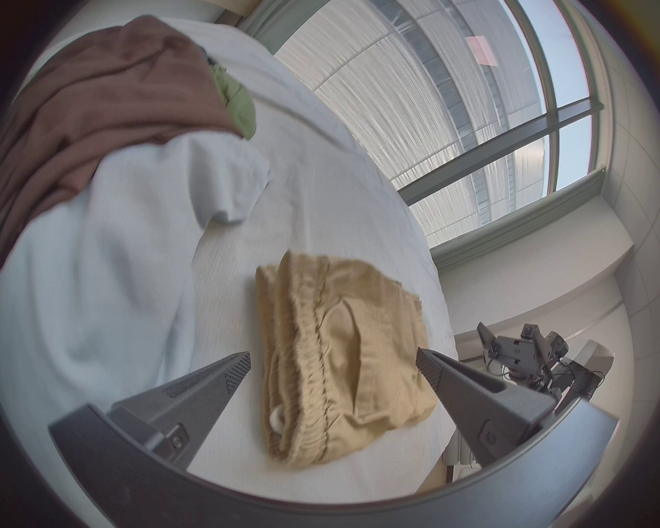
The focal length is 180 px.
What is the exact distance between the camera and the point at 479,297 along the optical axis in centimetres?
152.2

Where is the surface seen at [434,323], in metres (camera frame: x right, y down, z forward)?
(0.378, 0.213, 0.567)

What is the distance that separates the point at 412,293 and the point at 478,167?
1335mm

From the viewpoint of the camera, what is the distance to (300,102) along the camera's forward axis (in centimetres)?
41.9

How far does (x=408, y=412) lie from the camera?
0.183 metres

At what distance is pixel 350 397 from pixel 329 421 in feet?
0.137

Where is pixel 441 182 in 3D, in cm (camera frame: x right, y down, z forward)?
(85.5, -62.7, 115.6)

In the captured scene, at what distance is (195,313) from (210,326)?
1.5 centimetres

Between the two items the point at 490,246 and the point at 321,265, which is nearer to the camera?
the point at 321,265

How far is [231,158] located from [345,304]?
0.555 feet

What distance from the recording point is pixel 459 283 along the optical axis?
67.24 inches

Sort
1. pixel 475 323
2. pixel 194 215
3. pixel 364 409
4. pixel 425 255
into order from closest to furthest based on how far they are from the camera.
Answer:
pixel 194 215, pixel 364 409, pixel 425 255, pixel 475 323

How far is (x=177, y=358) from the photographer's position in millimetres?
74

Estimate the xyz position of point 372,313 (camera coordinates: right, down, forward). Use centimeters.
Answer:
(5.8, 6.6, 23.3)

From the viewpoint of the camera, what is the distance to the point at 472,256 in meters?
1.627

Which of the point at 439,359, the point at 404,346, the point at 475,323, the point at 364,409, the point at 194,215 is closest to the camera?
the point at 439,359

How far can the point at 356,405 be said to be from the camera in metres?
0.130

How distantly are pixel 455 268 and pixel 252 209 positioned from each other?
221.6 centimetres

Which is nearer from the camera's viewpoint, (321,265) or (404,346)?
(321,265)

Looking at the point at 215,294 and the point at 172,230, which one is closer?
the point at 172,230

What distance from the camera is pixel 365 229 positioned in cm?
37.4

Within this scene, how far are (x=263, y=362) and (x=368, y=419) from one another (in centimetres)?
11.1

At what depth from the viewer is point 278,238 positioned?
0.184 m
